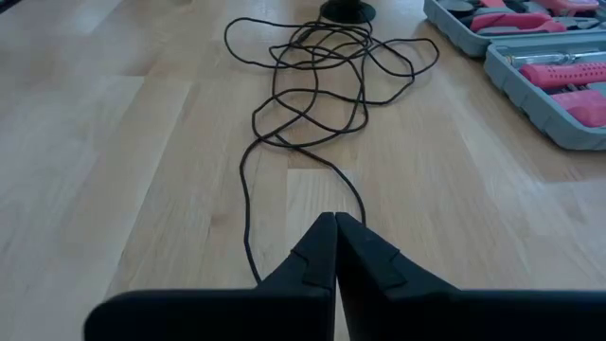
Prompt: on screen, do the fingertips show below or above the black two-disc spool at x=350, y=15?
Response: below

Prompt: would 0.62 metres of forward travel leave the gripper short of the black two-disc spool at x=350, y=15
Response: nope

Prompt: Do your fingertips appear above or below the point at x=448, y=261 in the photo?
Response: above

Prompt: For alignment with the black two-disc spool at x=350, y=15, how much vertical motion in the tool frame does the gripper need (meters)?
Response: up: 0.101

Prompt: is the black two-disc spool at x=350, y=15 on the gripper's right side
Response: yep

